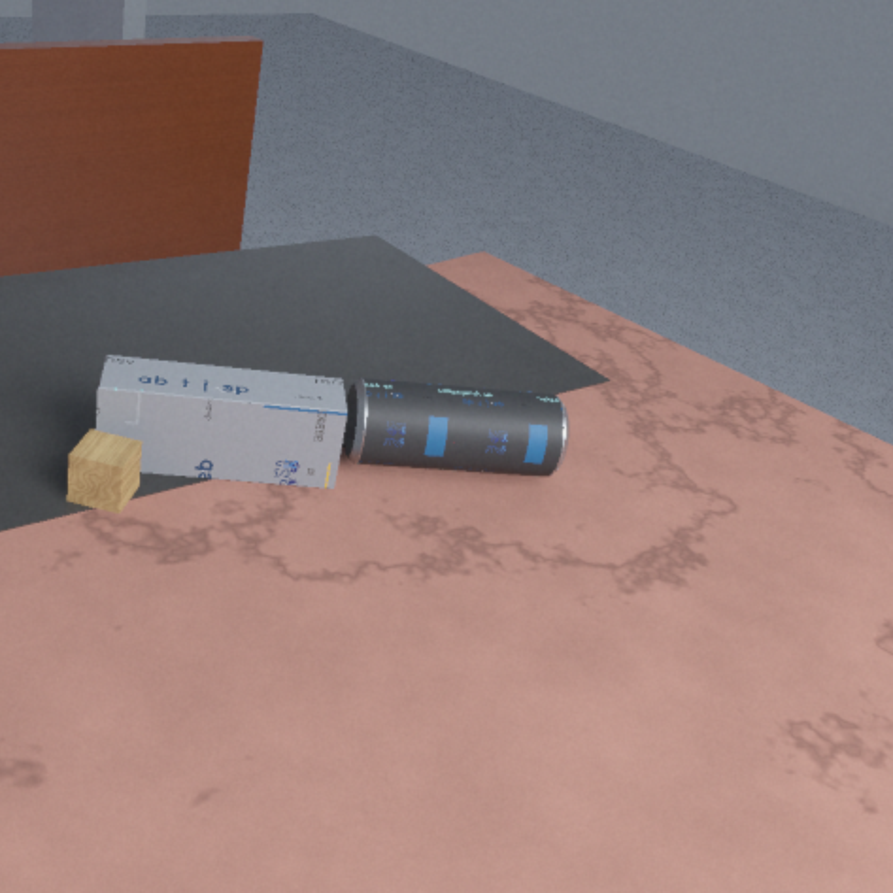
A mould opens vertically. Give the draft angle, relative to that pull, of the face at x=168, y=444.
0 degrees.

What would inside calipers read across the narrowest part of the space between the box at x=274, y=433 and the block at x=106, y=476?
6 mm.

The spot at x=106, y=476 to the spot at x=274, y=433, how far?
99 mm.

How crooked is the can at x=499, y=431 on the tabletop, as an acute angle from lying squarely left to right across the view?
11 degrees.

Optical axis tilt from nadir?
61 degrees.

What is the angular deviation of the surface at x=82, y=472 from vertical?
0 degrees.

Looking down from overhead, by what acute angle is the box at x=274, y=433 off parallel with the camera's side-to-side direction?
9 degrees.

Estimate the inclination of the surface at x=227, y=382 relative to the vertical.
90 degrees.

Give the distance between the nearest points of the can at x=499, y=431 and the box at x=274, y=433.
9 mm.

